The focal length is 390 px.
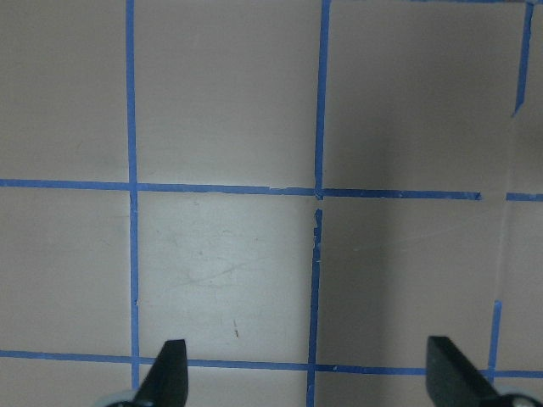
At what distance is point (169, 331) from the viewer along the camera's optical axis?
0.534 meters

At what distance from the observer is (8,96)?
0.500 m

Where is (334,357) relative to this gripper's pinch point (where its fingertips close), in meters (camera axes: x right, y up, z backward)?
(0.070, -0.148, -0.370)

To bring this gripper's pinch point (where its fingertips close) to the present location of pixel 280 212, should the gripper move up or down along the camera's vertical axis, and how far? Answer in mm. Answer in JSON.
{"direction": "up", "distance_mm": 48}

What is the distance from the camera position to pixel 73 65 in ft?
1.616

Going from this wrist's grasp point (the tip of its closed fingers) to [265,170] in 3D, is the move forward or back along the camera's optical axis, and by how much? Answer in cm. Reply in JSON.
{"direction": "forward", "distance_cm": 34.2}

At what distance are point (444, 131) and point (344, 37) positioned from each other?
16.8 centimetres

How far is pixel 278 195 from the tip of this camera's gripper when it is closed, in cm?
35.2

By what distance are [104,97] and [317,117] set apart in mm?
269

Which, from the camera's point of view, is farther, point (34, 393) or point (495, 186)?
point (34, 393)

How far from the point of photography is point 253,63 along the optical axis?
0.486m

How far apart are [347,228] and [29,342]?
46.3 cm

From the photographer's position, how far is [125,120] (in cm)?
49.9

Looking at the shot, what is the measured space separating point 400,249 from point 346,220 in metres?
0.080

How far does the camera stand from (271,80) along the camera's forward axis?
1.600ft

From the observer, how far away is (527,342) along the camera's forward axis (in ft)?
1.701

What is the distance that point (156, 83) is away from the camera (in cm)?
49.2

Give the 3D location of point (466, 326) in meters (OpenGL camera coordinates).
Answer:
(0.254, -0.161, -0.518)

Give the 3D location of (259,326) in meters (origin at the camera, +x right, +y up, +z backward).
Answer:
(-0.020, -0.163, -0.528)

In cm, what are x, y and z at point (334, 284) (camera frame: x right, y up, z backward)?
(8.0, -10.5, -51.8)

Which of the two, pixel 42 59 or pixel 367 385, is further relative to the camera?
pixel 367 385

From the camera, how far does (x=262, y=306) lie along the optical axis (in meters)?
0.525

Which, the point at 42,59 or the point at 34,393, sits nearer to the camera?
the point at 42,59

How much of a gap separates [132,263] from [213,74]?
267 millimetres

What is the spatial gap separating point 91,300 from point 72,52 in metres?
0.323
